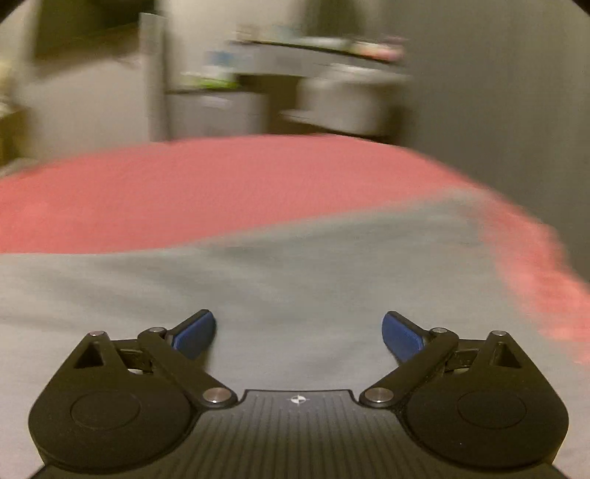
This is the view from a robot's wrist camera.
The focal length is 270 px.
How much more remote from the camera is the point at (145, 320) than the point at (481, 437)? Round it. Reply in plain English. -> Roughly 0.08 m.
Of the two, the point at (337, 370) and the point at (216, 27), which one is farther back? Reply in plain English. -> The point at (216, 27), I'd say.
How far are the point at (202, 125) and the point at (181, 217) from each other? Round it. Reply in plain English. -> Looks like 1.16 m.
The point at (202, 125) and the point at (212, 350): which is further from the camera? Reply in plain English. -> The point at (202, 125) sits farther back.
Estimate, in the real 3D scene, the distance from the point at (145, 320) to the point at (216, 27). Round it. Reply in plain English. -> I'd say 1.67 m.
